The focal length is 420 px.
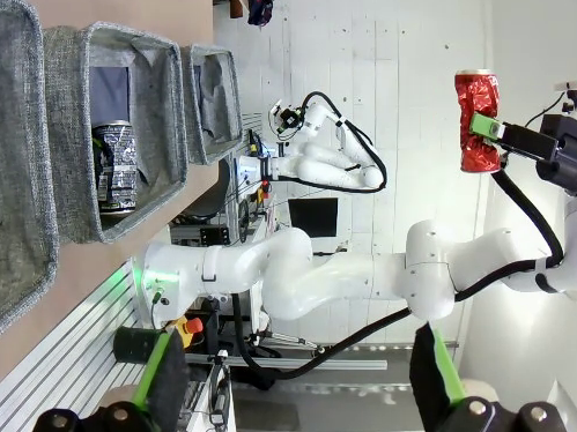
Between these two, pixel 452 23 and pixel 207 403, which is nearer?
pixel 207 403

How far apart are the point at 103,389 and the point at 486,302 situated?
3373mm

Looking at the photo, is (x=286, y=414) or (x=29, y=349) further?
(x=286, y=414)

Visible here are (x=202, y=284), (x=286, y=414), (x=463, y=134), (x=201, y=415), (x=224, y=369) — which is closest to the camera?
(x=463, y=134)

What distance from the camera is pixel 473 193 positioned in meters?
3.60

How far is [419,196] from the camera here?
366.4 cm

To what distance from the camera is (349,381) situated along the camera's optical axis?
349.8 cm

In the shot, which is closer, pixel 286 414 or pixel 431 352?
pixel 431 352

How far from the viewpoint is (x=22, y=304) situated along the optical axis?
0.25 metres

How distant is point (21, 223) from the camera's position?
288 millimetres

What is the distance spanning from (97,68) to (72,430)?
499mm

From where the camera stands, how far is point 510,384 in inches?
106.50

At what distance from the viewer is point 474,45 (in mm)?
3274

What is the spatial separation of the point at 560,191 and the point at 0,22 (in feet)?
9.01

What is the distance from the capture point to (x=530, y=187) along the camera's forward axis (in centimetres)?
264.9

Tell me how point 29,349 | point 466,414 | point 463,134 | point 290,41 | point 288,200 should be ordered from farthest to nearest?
point 290,41 > point 288,200 > point 463,134 > point 29,349 > point 466,414

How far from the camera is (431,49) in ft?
10.94

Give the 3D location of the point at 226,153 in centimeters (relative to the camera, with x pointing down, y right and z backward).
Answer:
(-12.9, -12.7, -84.4)

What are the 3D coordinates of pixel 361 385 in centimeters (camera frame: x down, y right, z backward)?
(148.5, 65.1, -345.6)

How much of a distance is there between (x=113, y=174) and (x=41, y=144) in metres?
0.20

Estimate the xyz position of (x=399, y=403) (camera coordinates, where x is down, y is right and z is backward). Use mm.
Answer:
(1603, 965, -3272)

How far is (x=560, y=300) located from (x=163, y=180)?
2.50m

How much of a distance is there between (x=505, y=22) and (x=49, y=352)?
3613mm
